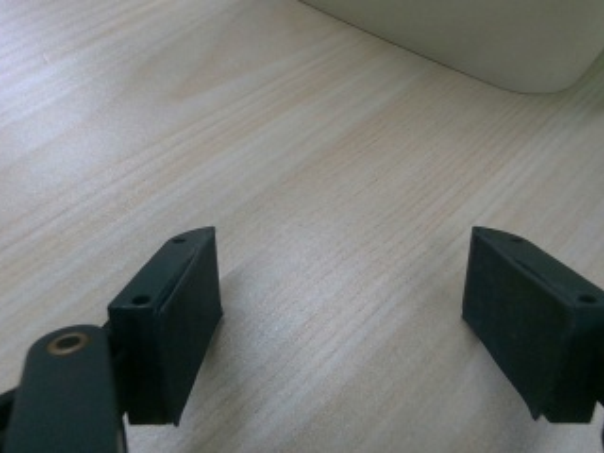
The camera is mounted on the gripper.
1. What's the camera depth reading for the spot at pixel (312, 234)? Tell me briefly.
12.2 cm, roughly.
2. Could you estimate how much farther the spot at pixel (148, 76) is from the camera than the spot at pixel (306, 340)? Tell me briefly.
5.1 cm, approximately.
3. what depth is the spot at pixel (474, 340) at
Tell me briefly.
Close to 10.5 cm.
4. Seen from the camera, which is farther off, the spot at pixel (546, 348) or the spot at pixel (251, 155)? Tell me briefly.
The spot at pixel (251, 155), I'd say.
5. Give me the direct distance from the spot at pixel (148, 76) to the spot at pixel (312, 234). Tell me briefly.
9.3 cm or so.
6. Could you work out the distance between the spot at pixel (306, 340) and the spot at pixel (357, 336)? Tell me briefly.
Around 1.3 cm, point to point.
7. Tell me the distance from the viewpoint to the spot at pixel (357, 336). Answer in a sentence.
It's about 10.6 cm away.
